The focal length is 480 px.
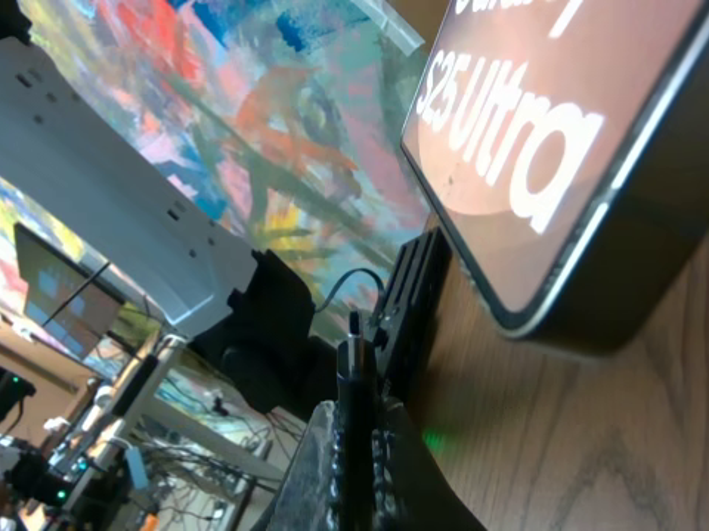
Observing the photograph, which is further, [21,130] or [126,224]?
[126,224]

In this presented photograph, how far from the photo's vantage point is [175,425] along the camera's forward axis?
60.04 inches

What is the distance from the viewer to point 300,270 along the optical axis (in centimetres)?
138.4

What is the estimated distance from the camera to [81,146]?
0.258 meters

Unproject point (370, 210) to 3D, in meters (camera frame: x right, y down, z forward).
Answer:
(0.034, -0.125, 1.083)

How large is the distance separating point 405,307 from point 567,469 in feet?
0.669

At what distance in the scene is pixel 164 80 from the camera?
1.009 m

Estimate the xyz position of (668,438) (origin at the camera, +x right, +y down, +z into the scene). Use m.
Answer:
(0.143, 0.079, 0.220)

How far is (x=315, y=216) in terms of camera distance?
1.171 meters

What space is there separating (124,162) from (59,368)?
3826 millimetres

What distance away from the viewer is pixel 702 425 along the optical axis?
0.695ft

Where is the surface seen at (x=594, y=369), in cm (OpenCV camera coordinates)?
(13.5, 5.9, 27.2)

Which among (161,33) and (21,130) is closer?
(21,130)

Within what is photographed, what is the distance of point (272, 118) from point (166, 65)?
24.8 cm

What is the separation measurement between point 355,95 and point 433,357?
1.990 feet

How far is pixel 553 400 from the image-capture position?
0.925ft

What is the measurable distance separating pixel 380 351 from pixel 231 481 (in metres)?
2.315

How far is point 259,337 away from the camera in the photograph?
1.070 feet

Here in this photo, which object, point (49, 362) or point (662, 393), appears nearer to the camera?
point (662, 393)

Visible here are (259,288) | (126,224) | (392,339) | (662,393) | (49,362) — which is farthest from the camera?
(49,362)

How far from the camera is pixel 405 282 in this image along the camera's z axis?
0.483m

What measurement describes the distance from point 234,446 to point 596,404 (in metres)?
1.561

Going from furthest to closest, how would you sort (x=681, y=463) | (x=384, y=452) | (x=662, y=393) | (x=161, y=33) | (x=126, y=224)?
1. (x=161, y=33)
2. (x=126, y=224)
3. (x=662, y=393)
4. (x=681, y=463)
5. (x=384, y=452)
